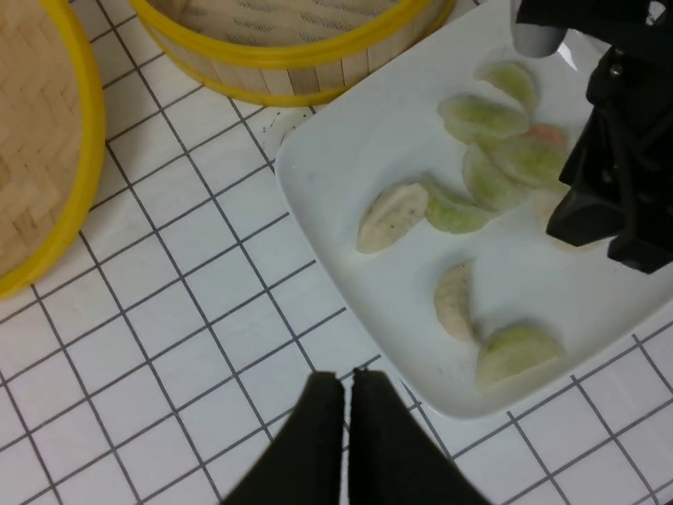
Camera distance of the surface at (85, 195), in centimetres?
Approx. 41.1 cm
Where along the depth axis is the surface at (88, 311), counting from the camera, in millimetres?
Approx. 444 mm
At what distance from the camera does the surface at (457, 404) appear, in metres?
Approx. 0.402 m
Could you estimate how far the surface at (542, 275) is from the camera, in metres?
Approx. 0.412 m
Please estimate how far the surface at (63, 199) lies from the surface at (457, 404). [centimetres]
Approx. 29.0 cm
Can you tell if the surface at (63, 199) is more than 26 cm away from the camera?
Yes
